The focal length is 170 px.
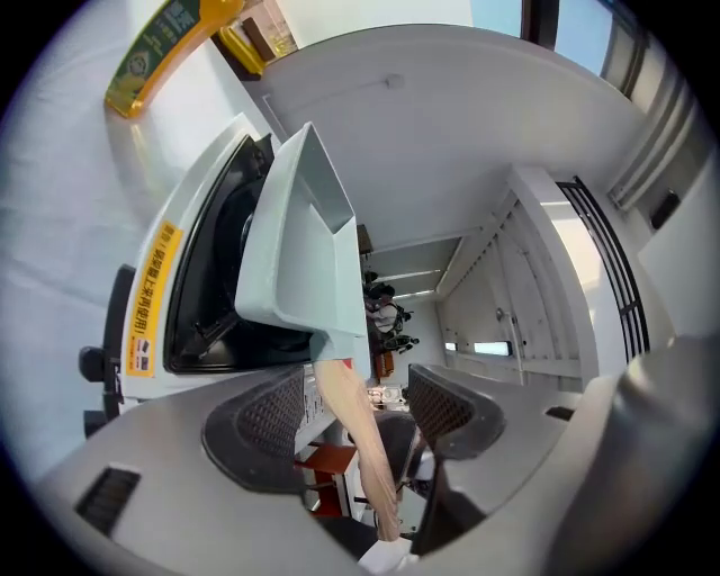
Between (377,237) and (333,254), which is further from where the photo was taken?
(377,237)

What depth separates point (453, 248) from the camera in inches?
119.52

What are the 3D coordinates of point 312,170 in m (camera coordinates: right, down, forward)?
(-0.052, -0.126, 0.159)

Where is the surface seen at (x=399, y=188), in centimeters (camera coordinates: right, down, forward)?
(38.1, -95.1, 148.5)

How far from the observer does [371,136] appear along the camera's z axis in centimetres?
100.8

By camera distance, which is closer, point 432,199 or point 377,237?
point 432,199

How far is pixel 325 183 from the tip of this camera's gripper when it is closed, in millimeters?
194

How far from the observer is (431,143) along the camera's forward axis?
105.8cm

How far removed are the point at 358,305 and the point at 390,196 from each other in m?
1.68

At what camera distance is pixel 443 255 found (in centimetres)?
329.8

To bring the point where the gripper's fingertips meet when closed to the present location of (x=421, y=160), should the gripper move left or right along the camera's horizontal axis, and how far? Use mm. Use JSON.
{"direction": "right", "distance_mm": 510}

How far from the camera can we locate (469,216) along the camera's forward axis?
1903mm

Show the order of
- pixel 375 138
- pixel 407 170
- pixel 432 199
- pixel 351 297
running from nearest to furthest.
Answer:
pixel 351 297 → pixel 375 138 → pixel 407 170 → pixel 432 199

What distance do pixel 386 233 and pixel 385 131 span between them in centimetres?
124.0

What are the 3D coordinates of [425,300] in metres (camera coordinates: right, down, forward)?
(1.814, 0.396, 4.527)

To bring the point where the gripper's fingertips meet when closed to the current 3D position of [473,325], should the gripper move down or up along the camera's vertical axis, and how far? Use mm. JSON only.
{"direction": "down", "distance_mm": 820}

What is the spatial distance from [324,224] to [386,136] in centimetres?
132.4

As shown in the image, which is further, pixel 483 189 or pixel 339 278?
pixel 483 189

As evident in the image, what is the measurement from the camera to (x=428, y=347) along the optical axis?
403.5 cm

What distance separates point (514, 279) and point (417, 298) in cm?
279.4

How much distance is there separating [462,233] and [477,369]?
2751mm

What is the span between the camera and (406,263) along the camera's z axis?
3495mm

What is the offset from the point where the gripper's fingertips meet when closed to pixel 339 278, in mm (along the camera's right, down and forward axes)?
(-36, -64, 112)

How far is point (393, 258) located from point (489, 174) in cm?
213.7

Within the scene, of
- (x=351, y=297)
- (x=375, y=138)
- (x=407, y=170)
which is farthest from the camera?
(x=407, y=170)

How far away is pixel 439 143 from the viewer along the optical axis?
3.460ft

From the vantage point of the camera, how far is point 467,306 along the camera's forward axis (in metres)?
3.58
